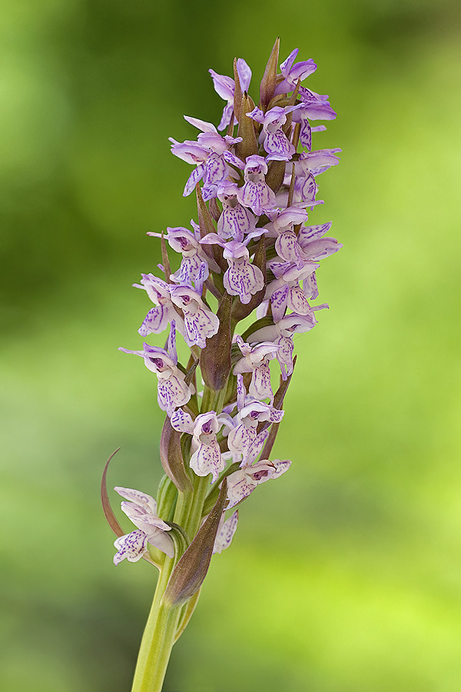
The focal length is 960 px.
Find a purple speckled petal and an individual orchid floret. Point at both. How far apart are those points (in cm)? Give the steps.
Purple speckled petal: at (243, 279), depth ≈ 17.3 cm
Individual orchid floret: at (165, 377), depth ≈ 18.3 cm
Difference in the image plane ≈ 2.3 cm
Depth difference = 18.3 − 17.3 = 1.0 cm
Distance = √(difference in the image plane² + depth difference²) = √(2.3² + 1.0²) = 2.5 cm
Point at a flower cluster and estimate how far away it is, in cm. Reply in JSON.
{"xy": [234, 287], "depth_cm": 17.3}
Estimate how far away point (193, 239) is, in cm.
18.0
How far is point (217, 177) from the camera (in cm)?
17.8
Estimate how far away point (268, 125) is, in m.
0.178
